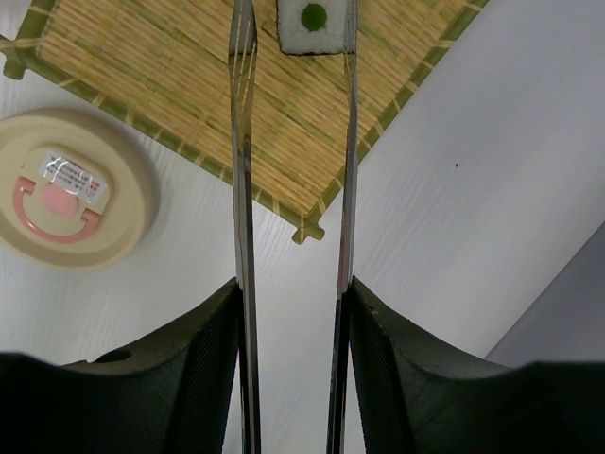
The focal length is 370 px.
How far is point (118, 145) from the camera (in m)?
0.243
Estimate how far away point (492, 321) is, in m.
0.356
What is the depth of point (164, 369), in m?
0.061
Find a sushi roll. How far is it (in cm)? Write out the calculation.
Location: (309, 24)
Edge pixels: (277, 27), (344, 27)
Apparent size = 344 − 277 = 67 px
Physical size ≈ 3.8 cm
Distance from the camera = focal length × physical size ÷ apparent size = 370 × 3.8 ÷ 67 = 21.0 cm
